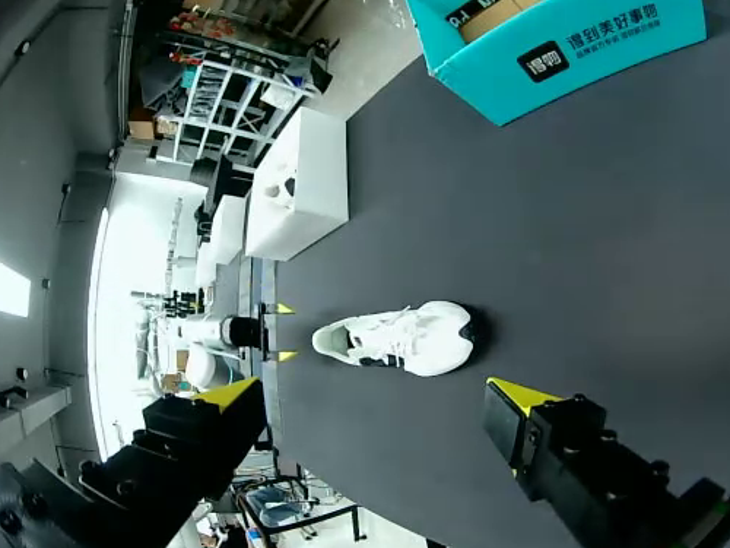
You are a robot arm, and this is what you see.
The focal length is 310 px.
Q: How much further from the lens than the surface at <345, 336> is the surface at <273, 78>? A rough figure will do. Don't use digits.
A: two hundred thirty-one centimetres
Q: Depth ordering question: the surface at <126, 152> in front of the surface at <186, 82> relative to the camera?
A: no
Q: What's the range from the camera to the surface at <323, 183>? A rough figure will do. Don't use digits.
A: sixty-eight centimetres
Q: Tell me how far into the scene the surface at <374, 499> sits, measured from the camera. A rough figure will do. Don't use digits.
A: fifty-four centimetres
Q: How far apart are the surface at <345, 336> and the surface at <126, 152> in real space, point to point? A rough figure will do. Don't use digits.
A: five hundred fifty-three centimetres
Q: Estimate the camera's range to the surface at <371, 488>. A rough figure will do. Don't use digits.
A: fifty-four centimetres
